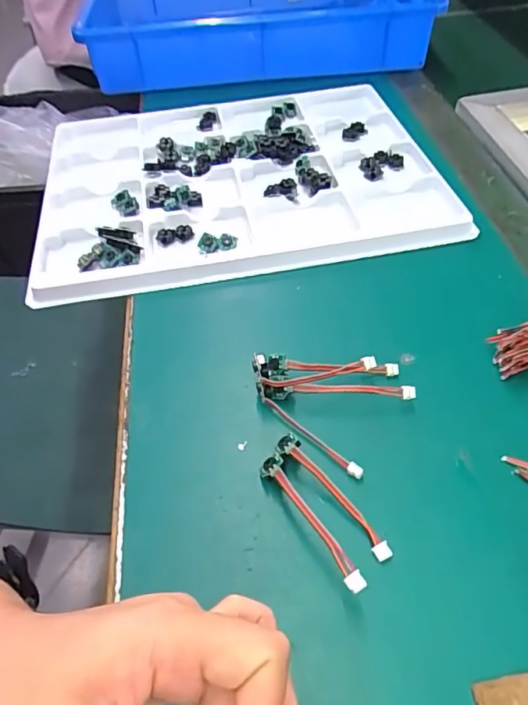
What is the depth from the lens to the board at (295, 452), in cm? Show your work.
Edges: (280, 439), (391, 558)
True size parallel to the image plane ≈ 8.9 cm
Size in the image = sqrt((391 - 280)^2 + (558 - 439)^2) = 163 px
Focal length ≈ 530 px
Distance = focal length * true size / size in the image = 530 * 8.9 / 163 = 28.9 cm
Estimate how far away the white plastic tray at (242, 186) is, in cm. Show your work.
Edges: (28, 279), (472, 214)
True size parallel to the image plane ≈ 43.6 cm
Size in the image = sqrt((472 - 28)^2 + (279 - 214)^2) = 449 px
Distance = focal length * true size / size in the image = 530 * 43.6 / 449 = 51.5 cm
